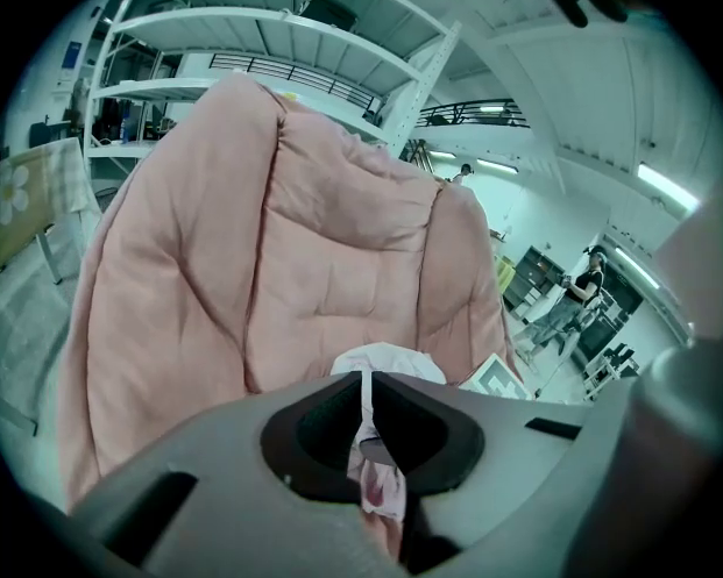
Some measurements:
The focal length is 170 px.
> Estimate the distance from the camera to the spot at (373, 198). Tell me briefly.
It's 11.4 inches away.
> Distance of the spot at (412, 297) from camera < 6 inches?
nope
> is the spot at (429, 235) nearer to camera compared to the spot at (477, 144)
yep
> Which one's further back, the spot at (498, 149) or the spot at (300, 289)? Tell me briefly.
The spot at (498, 149) is farther.
> What is the direct line distance between the spot at (412, 297) and the spot at (498, 149)? Tell me briefly.
Somewhere around 177.7 inches.
> Give the depth of the spot at (477, 228) relative to the camera. Tell me briefly.
Looks like 13.8 inches.
> I'd like to know the distance between the spot at (477, 228) and the spot at (300, 289). Tell me briefly.
Roughly 15.8 inches in a straight line.
